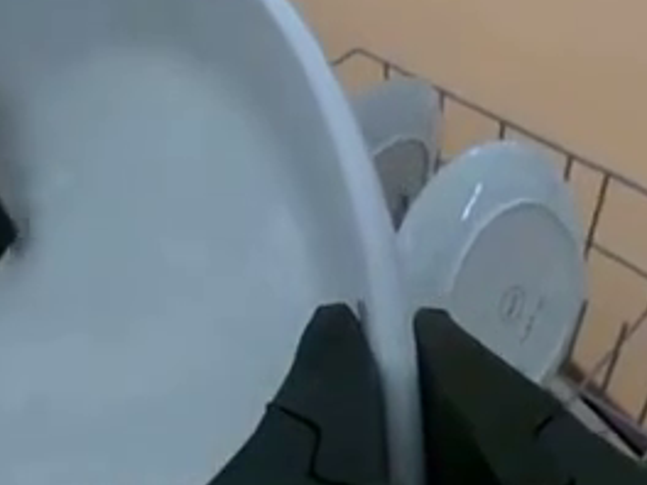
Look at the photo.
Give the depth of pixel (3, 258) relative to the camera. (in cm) 20.1
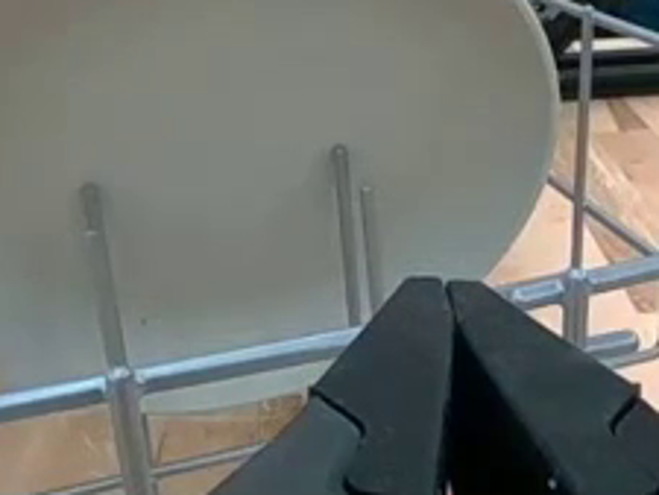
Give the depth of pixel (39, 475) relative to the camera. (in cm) 40.1
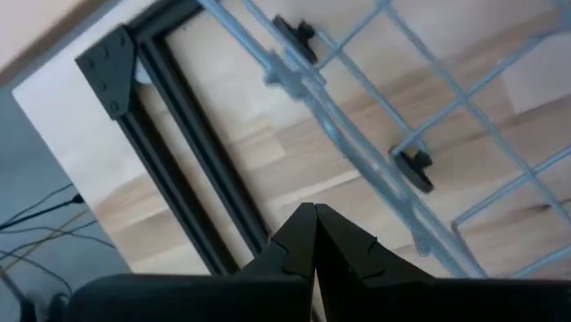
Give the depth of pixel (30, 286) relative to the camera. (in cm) 141.7
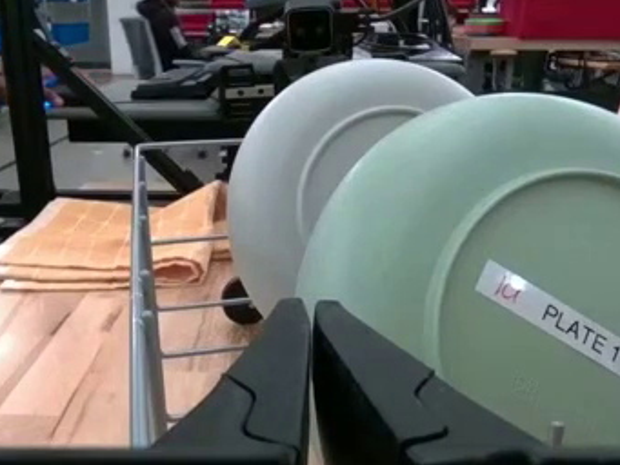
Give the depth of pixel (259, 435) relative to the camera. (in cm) 6.1
